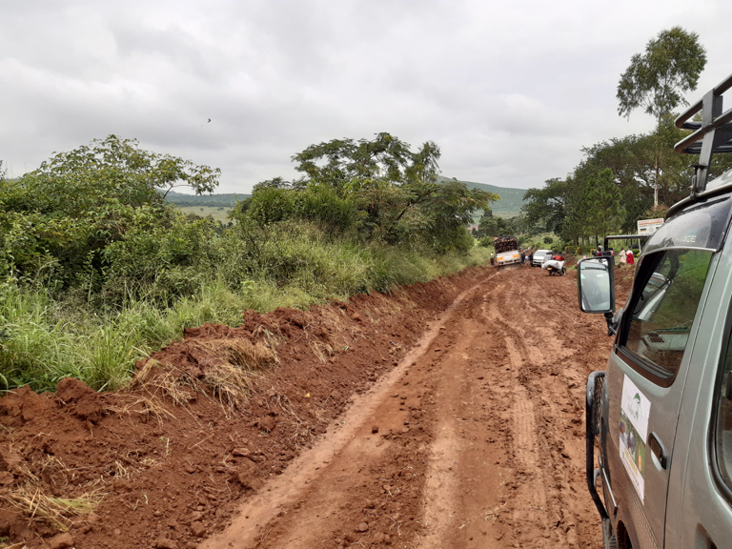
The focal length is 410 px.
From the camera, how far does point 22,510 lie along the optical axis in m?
2.58

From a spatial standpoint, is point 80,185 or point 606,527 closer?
point 606,527

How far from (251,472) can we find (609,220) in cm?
3485

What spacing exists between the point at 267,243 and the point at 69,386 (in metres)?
5.64

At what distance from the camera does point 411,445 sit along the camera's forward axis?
4.11m

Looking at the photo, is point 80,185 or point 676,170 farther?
point 676,170

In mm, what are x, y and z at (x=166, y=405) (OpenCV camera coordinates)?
(-1992, 1308, 4055)

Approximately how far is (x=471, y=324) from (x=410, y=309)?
1.76 meters

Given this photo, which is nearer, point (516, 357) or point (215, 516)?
point (215, 516)

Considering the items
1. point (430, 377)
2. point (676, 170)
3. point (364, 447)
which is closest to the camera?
point (364, 447)

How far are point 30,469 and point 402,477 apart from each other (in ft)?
9.21

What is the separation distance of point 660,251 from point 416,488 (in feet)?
8.65

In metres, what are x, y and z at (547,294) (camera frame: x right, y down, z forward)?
(6.65, 0.72, 14.88)

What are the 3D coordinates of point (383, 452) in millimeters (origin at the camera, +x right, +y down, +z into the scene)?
(176, 1779, 4066)

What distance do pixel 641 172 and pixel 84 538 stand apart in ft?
134

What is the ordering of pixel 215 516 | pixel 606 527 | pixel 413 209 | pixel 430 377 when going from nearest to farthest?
pixel 606 527 → pixel 215 516 → pixel 430 377 → pixel 413 209

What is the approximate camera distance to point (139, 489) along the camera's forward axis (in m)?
3.17

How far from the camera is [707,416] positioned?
1046mm

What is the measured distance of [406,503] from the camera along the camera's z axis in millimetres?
3189

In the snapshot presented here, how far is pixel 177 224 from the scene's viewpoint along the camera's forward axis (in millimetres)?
7363

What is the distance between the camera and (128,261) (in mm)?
6523

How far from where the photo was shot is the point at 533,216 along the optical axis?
60094 millimetres

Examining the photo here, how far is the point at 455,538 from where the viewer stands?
9.16ft
